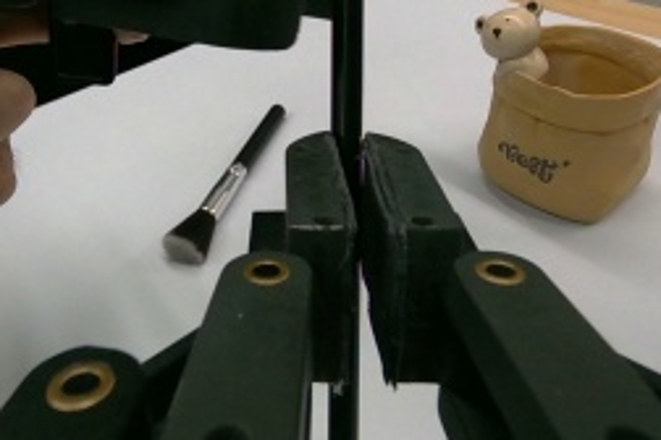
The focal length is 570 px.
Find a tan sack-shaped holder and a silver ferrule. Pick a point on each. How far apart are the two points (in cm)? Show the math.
Tan sack-shaped holder: pixel (562, 147), depth ≈ 26.7 cm
Silver ferrule: pixel (216, 202), depth ≈ 33.5 cm
Difference across the image ≈ 17.5 cm
Depth difference = 33.5 − 26.7 = 6.8 cm
Distance = √(difference across the image² + depth difference²) = √(17.5² + 6.8²) = 18.8 cm
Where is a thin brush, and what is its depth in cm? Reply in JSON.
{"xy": [190, 239], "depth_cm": 30.7}
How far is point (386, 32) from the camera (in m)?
0.505
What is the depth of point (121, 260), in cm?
32.2
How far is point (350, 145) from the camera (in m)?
0.089
